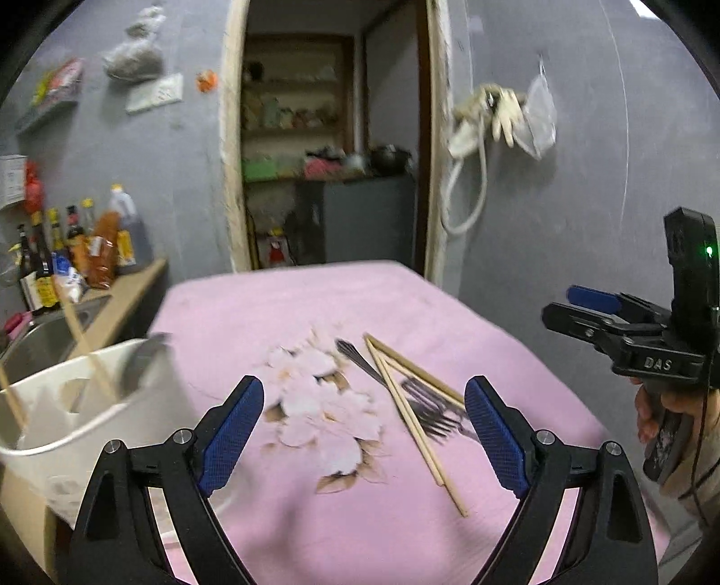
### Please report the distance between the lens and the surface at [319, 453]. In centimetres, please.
19.1 centimetres

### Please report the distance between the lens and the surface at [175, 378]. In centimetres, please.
25.1 centimetres

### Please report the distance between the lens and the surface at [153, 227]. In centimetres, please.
60.2 centimetres

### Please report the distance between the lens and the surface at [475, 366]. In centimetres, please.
27.9 centimetres

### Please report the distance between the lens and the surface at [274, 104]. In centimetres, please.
153.8 centimetres

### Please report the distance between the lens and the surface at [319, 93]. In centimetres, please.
162.6 centimetres

